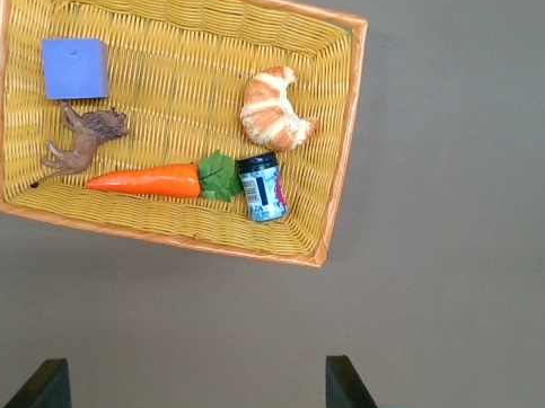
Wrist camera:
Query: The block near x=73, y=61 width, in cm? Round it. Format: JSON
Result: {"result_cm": 6}
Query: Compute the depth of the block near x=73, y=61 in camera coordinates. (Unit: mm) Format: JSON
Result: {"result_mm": 464}
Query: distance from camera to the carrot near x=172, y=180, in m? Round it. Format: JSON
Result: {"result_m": 0.52}
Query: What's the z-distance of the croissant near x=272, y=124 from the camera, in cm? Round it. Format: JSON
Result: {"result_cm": 50}
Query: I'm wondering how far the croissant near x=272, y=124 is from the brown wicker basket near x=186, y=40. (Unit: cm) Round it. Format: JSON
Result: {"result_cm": 15}
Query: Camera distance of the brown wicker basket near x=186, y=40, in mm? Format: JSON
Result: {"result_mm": 522}
